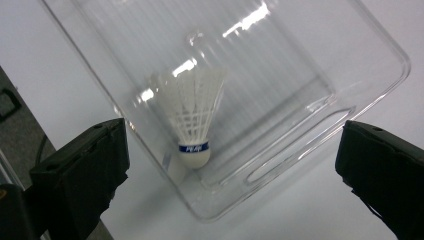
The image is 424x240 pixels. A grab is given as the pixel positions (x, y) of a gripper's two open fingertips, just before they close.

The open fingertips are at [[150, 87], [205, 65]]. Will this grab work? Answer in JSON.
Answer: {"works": false, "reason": "slips"}

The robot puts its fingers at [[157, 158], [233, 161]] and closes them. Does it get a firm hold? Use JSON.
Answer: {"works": true}

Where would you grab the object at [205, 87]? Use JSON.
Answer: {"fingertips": [[153, 136], [240, 99]]}

